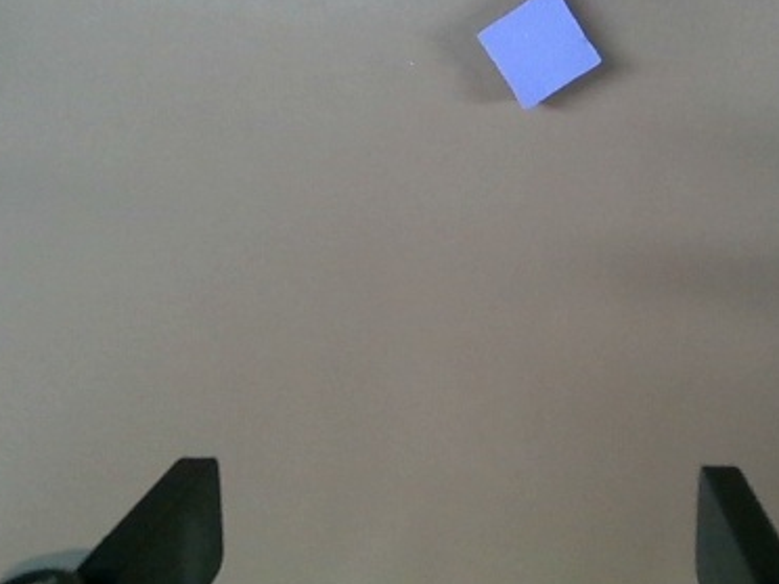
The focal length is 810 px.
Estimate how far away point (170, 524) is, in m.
0.13
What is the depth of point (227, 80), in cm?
60.4
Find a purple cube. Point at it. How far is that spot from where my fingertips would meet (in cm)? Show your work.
Where the fingertips would meet: at (460, 508), depth ≈ 16.4 cm
Purple cube: at (539, 47), depth ≈ 52.3 cm
Forward = object depth − fingertip depth = 52.3 − 16.4 = 35.9 cm
Right of the fingertips ≈ 2.8 cm
Down from the fingertips ≈ -16.2 cm
Straight-line distance = √(forward² + right² + down²) = √(35.9² + 2.8² + (-16.2)²) = 39.5 cm
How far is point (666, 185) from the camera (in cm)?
60.0
